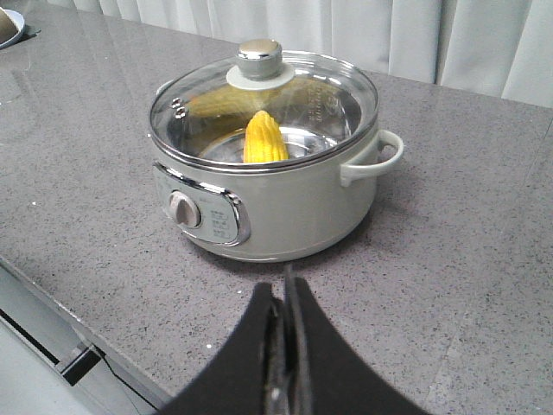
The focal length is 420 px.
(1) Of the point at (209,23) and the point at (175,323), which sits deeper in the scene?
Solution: It's the point at (209,23).
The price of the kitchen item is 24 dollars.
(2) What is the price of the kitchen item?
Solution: 24 dollars
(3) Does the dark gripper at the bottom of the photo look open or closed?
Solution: It looks closed.
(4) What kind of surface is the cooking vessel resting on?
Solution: It is resting on a grey, speckled countertop.
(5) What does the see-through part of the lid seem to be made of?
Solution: It seems to be made of clear glass.
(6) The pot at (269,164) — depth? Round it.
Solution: I'd estimate 36 centimeters.
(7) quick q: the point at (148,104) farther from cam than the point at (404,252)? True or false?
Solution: true
